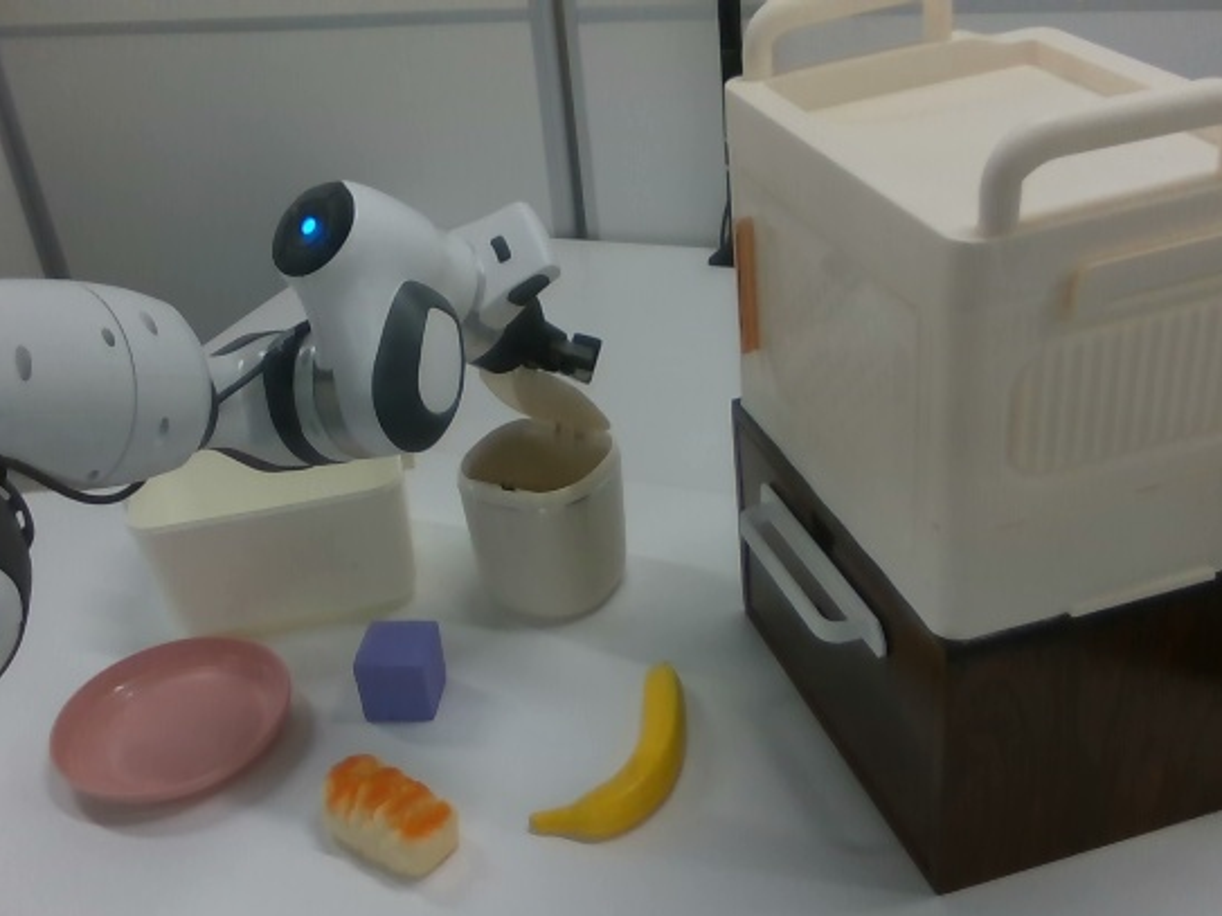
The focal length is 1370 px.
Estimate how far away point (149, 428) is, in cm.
69.7
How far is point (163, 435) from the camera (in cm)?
70.7
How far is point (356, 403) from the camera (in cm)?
88.6
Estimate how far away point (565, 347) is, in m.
1.07
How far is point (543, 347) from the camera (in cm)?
106.3
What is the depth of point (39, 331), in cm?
64.9
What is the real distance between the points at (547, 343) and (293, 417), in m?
0.24
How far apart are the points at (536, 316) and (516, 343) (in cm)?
2.9
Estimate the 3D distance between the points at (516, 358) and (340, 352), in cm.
20.1
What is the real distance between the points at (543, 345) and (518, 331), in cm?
3.5
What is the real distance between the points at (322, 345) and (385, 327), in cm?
4.3
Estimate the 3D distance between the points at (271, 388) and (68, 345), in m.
0.27
